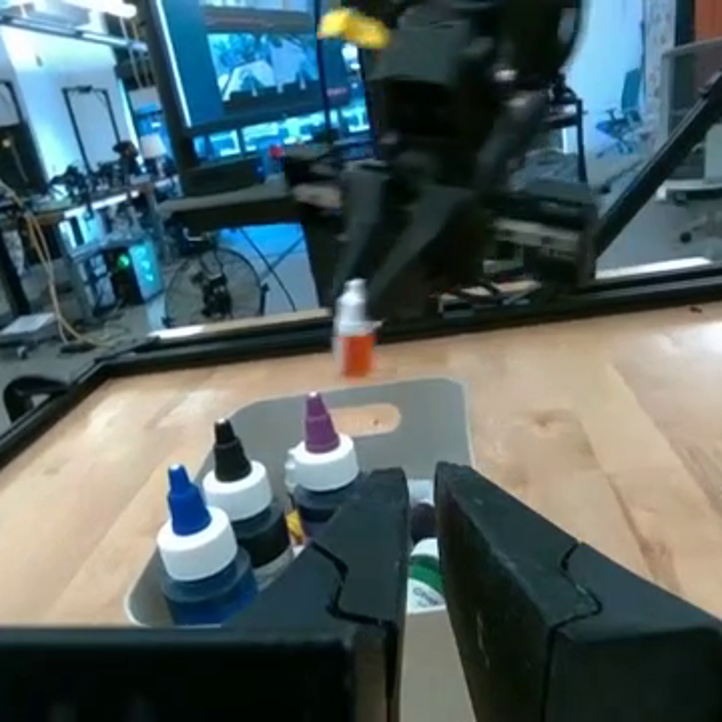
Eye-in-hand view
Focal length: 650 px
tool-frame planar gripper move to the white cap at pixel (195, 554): Left by 3 inches, then down by 3 inches
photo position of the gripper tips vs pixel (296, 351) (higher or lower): Lower
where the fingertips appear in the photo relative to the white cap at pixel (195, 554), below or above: Above
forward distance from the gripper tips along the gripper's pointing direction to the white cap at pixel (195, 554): 4 inches
